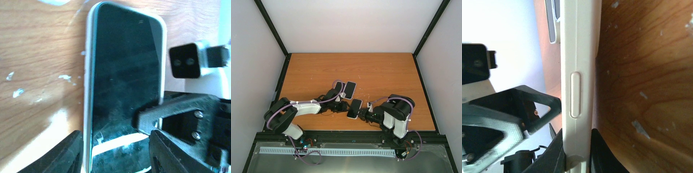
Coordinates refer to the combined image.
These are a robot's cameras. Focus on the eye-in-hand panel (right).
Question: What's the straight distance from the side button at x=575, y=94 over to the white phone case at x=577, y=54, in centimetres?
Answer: 1.6 centimetres

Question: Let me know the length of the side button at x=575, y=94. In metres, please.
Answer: 0.020 metres

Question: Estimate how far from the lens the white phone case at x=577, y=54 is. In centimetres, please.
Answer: 5.4 centimetres

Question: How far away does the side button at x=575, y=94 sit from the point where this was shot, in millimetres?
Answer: 58 millimetres

